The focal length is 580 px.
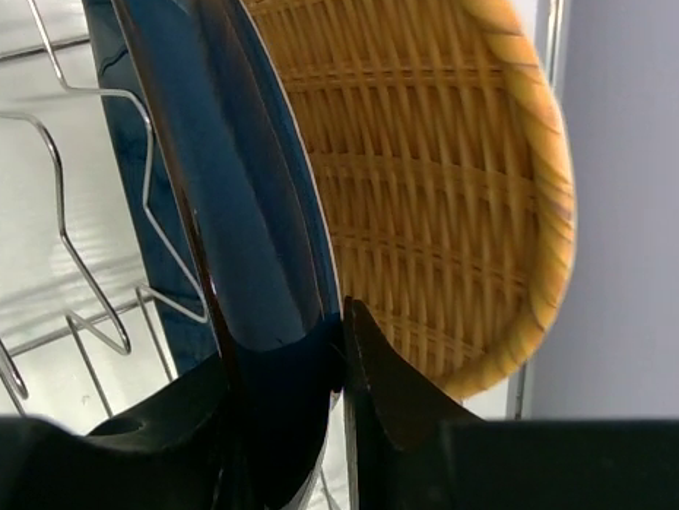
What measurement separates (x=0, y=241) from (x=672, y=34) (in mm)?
379

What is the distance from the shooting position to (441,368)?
0.628ft

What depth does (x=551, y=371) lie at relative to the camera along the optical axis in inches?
19.01

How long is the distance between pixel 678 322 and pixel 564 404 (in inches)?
5.21

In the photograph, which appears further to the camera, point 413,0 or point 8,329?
point 8,329

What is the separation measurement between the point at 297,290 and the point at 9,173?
184mm

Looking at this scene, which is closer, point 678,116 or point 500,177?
point 500,177

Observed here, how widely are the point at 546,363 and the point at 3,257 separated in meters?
0.409

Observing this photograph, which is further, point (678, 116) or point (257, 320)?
point (678, 116)

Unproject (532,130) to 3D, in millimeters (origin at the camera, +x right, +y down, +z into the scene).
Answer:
(44, -28, 132)

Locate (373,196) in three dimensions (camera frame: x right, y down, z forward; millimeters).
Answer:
(11, -20, 194)

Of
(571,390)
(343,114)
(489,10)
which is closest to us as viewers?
(489,10)

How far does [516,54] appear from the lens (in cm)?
12.5

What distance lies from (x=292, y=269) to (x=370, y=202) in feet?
0.307

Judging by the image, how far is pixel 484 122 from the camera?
0.146 metres

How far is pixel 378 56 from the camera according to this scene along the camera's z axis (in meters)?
0.161

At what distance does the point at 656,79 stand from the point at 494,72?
280 mm

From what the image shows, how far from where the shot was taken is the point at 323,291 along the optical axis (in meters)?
0.116

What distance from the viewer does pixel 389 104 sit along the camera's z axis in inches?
6.61

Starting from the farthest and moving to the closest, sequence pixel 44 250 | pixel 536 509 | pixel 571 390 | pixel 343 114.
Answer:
pixel 571 390 > pixel 44 250 > pixel 343 114 > pixel 536 509

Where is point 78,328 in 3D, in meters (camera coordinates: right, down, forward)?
(-0.122, 0.034, 0.267)

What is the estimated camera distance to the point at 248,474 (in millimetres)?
82

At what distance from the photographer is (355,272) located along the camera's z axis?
0.693 ft
